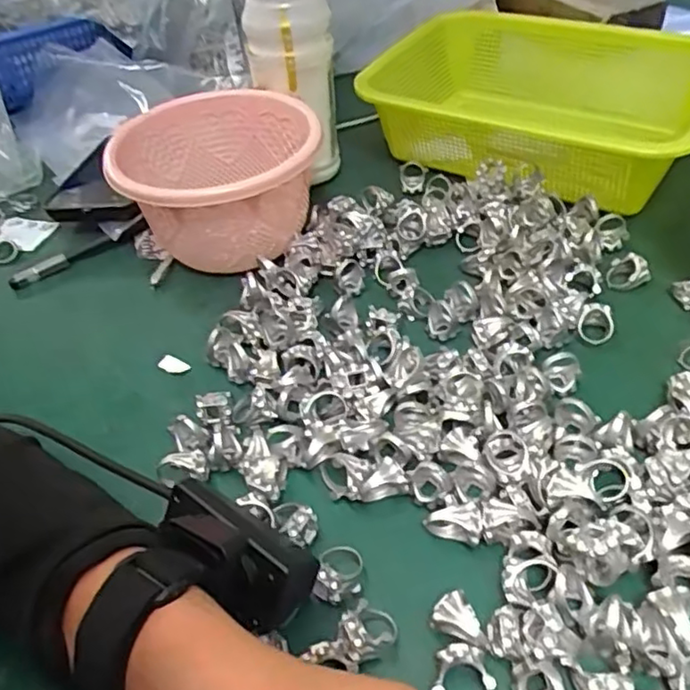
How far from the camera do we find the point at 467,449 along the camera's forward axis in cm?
33.3

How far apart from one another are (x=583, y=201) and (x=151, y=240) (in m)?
0.329

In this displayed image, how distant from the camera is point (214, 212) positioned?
0.407 metres

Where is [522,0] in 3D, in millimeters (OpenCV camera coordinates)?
(204, -396, 741)

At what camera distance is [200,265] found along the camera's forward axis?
0.477 metres

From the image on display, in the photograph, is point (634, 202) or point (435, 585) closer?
point (435, 585)

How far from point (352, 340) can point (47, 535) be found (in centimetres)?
20.5

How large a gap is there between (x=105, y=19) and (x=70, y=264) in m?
0.332

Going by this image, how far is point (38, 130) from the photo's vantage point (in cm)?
64.8

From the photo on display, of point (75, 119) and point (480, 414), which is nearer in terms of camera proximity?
point (480, 414)

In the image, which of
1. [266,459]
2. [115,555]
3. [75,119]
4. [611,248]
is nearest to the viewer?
[115,555]

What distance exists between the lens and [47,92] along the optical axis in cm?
66.9

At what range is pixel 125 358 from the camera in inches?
16.79

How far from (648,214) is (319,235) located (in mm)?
246

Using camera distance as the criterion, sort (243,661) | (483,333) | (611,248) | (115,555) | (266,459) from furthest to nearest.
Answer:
1. (611,248)
2. (483,333)
3. (266,459)
4. (115,555)
5. (243,661)

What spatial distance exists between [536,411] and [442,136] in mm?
270

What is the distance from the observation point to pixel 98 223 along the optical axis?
507mm

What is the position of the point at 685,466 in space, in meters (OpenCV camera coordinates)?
(0.163, 0.058, 0.309)

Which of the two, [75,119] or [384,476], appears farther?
[75,119]

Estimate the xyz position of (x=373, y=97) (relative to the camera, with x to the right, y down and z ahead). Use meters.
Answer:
(0.022, -0.191, 0.498)

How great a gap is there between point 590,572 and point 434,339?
171 mm

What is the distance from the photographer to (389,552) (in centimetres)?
31.3

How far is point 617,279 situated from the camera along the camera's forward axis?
0.438 metres
